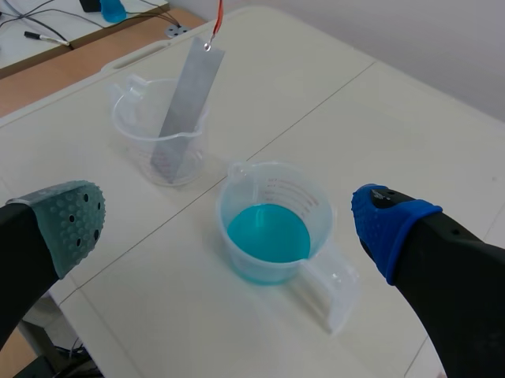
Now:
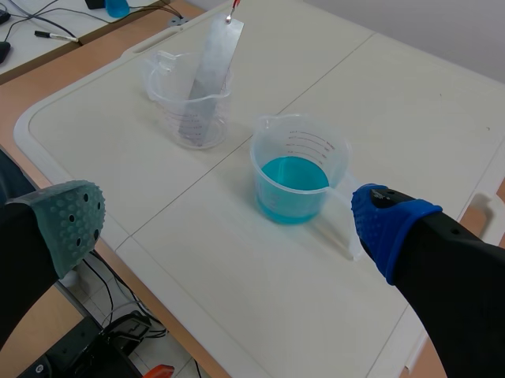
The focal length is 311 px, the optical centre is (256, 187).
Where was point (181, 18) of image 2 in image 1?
[179, 27]
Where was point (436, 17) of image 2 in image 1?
[443, 47]
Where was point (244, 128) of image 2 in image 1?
[223, 163]
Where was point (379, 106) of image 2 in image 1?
[376, 145]
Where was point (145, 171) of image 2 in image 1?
[107, 208]
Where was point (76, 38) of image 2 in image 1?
[67, 41]
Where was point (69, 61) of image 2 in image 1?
[57, 65]
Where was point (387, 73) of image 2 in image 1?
[387, 107]
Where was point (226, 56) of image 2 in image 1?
[202, 86]
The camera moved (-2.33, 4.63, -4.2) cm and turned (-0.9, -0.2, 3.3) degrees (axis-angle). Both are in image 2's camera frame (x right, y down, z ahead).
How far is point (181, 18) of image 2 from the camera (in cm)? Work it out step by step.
Match in image 1: (179, 27)
Lens distortion: small
Corrected for the turn = (179, 27) rotated by (0.9, 0.2, -3.3) degrees = (170, 26)
Parallax in x = 170 - 181 = -11 px
Pixels from centre = 170 - 256 = -86 px
Depth = (focal length × move right - pixels from centre × move ahead) / parallax = (311 × (-2.33) - (-86) × (-4.2)) / (-11) = (-724.63 - 361.2) / (-11) = -1085.83 / (-11) = 98.7 cm
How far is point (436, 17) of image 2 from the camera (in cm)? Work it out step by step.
Match in image 1: (443, 47)
Lens distortion: small
Corrected for the turn = (443, 47) rotated by (0.9, 0.2, -3.3) degrees = (437, 30)
Parallax in y = 30 - 17 = 13 px
Pixels from centre = 30 - 187 = -157 px
Depth = (focal length × move down - pixels from centre × move ahead) / parallax = (311 × 4.63 - (-157) × (-4.2)) / 13 = (1439.93 - 659.4) / 13 = 780.53 / 13 = 60.0 cm
